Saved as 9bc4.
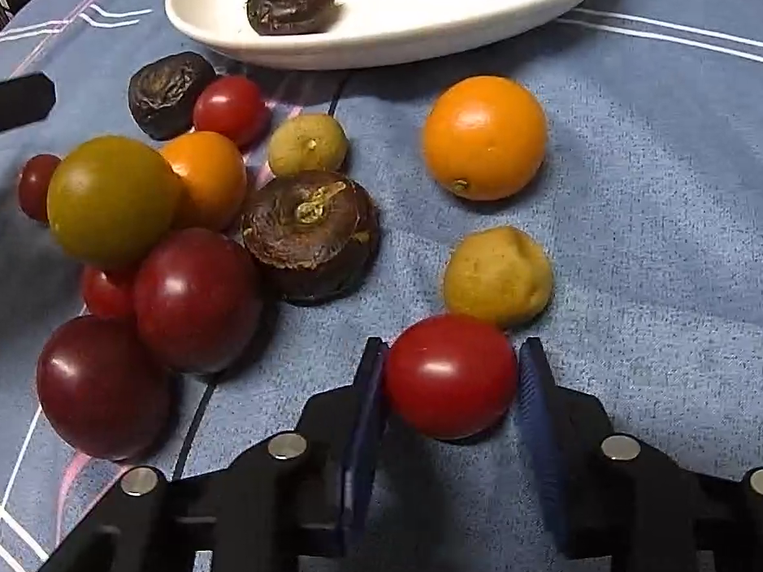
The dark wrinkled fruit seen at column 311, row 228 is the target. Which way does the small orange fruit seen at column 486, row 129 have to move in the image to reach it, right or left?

Left.

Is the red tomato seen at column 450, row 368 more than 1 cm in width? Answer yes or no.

Yes.

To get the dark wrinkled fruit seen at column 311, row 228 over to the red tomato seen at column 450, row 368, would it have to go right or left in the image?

Right.

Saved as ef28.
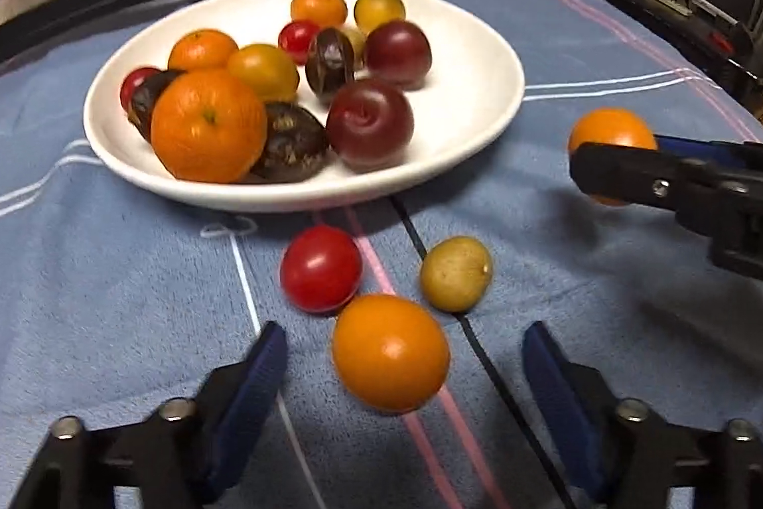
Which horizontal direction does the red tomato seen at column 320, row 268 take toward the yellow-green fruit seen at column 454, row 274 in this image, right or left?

Right.

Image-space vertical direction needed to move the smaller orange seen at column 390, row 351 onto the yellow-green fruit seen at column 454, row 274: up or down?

Up.

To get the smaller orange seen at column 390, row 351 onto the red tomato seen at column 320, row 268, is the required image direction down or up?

Up.

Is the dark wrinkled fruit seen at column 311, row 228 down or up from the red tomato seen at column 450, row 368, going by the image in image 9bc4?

Up.

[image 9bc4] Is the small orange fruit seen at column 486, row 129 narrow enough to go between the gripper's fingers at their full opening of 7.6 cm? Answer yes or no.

Yes.

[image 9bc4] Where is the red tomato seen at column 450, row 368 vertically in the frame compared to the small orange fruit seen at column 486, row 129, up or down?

Down.

